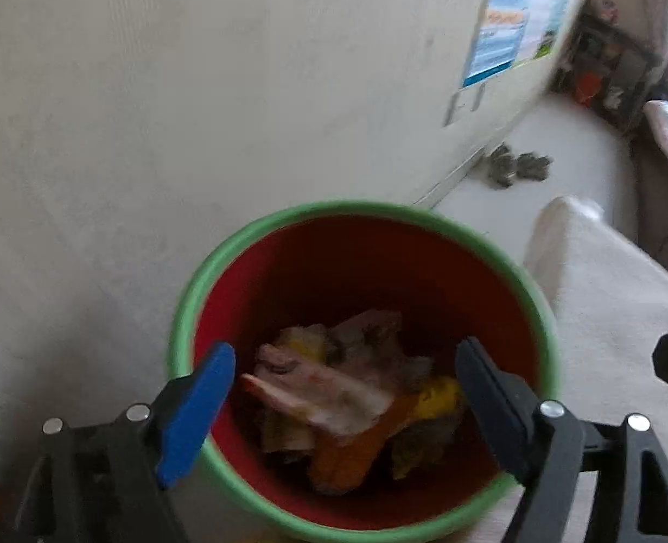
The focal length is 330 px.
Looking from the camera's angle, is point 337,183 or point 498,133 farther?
point 498,133

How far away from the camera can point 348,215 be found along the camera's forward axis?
26.7 cm

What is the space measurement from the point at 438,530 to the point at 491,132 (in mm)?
1240

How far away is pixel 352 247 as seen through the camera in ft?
0.949

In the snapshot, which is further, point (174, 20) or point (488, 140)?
point (488, 140)

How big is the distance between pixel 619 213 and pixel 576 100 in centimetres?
129.1

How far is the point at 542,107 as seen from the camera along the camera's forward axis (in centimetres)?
152.1

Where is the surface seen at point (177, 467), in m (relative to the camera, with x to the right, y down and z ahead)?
(-0.038, 0.048, 0.065)

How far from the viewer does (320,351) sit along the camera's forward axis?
31.5 centimetres

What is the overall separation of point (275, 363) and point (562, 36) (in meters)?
2.091

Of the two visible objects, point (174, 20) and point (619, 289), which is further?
point (619, 289)

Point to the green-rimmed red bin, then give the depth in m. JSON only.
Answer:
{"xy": [458, 260], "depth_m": 0.257}

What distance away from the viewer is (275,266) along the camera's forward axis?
0.273 meters

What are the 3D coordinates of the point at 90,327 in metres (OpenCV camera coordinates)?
(-0.253, 0.062, 0.277)

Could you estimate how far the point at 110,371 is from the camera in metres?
0.332

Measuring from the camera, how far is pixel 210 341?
221mm

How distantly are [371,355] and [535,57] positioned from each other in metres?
1.362

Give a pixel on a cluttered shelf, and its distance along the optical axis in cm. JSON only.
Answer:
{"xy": [605, 76], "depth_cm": 149.2}

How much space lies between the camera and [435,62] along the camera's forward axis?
46.3cm
